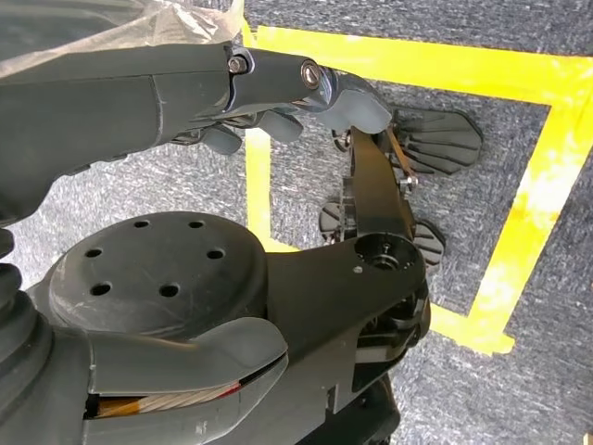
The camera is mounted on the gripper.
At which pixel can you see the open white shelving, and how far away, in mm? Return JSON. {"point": null, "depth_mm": null}
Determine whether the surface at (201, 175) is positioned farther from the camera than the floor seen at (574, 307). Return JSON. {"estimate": true}
